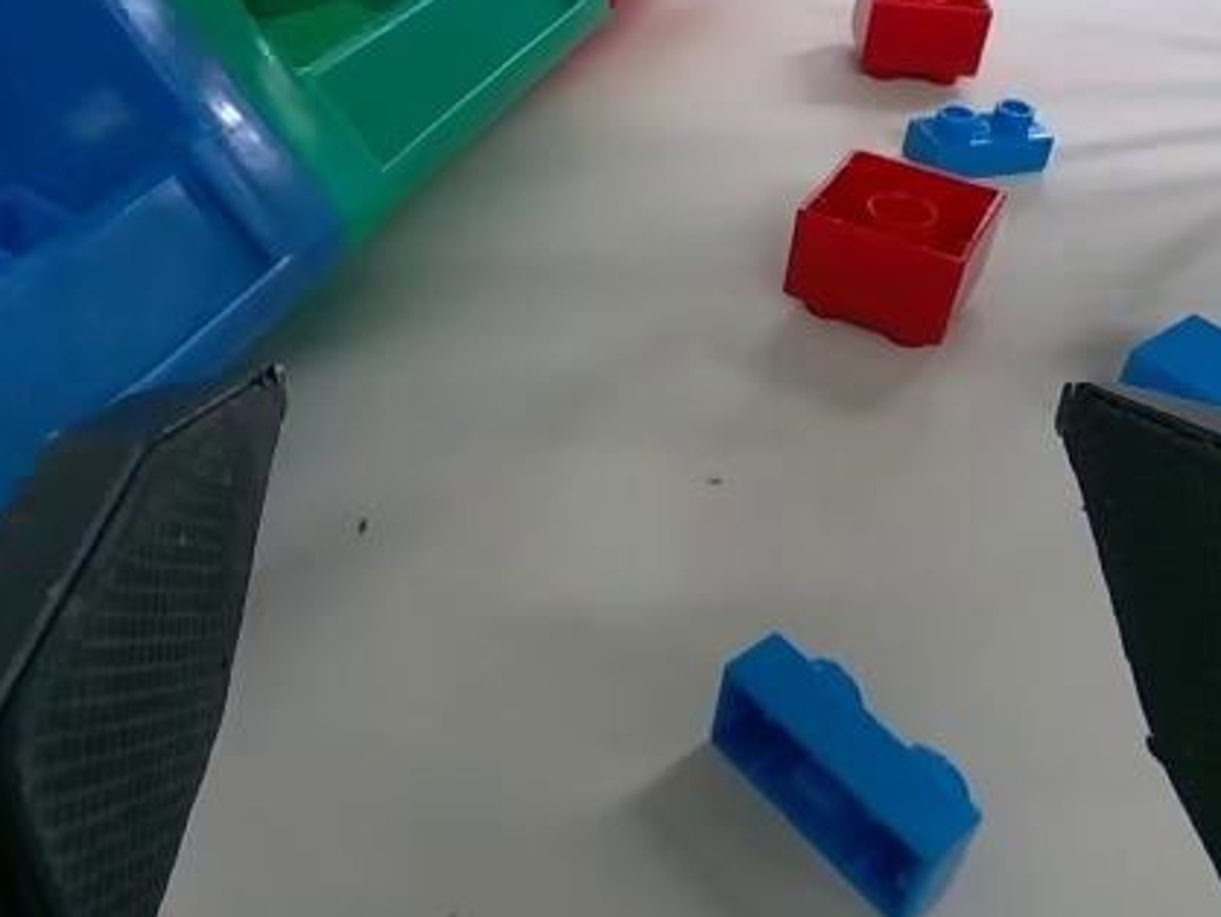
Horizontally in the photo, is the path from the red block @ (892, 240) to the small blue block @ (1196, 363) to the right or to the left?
right

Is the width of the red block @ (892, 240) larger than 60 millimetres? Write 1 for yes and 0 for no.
0

